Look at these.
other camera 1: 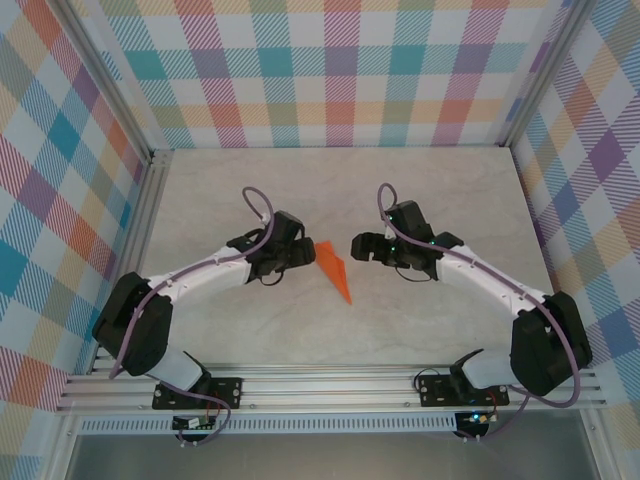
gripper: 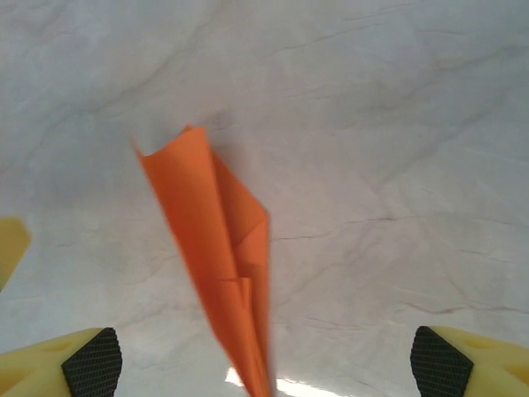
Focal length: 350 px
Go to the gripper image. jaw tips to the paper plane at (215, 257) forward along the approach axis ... 4.8 in
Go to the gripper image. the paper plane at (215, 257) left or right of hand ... Left
